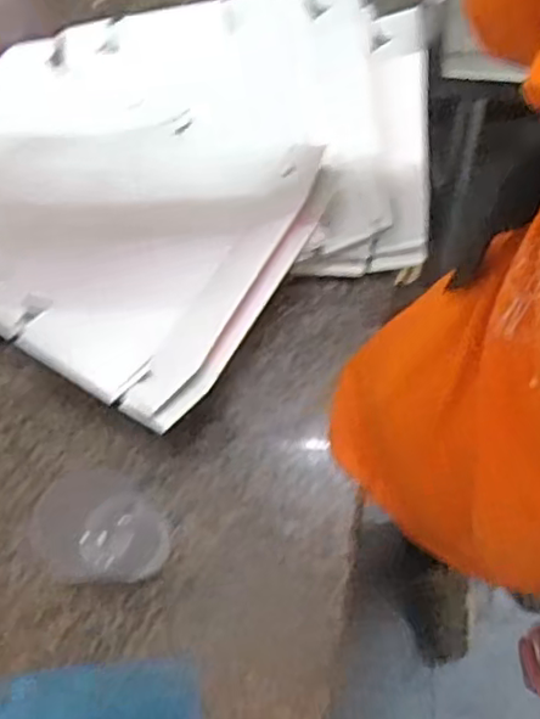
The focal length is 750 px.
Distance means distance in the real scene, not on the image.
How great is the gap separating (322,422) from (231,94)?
0.360 m

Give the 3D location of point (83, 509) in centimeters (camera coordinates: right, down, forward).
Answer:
(-16.4, 13.2, 67.2)

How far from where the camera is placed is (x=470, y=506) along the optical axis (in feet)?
1.681

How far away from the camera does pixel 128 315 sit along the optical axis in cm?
67.4

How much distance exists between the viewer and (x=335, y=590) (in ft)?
2.046

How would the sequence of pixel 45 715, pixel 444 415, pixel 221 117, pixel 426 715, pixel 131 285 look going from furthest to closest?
pixel 426 715
pixel 221 117
pixel 131 285
pixel 45 715
pixel 444 415

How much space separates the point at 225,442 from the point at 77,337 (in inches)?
6.25

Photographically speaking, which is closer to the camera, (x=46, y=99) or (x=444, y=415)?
(x=444, y=415)

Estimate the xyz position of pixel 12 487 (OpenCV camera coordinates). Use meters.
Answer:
(-0.231, 0.115, 0.690)

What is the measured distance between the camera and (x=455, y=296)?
455 mm

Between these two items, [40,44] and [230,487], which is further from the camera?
[40,44]

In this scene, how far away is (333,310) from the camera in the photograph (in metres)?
0.696

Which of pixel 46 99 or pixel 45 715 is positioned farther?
pixel 46 99

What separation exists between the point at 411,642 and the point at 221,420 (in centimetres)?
89.7

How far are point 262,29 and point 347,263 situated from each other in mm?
278

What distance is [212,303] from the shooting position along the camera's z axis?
2.178ft

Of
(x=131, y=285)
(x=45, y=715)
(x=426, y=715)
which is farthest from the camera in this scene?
(x=426, y=715)

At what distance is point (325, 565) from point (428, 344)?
0.782 ft

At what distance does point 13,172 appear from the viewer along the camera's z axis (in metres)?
0.741

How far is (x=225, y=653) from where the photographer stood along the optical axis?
0.614 metres

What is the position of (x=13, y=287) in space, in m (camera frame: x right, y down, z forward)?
(-0.233, -0.066, 0.696)

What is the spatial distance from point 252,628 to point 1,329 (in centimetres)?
34.4

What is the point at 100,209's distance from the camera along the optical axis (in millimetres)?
725
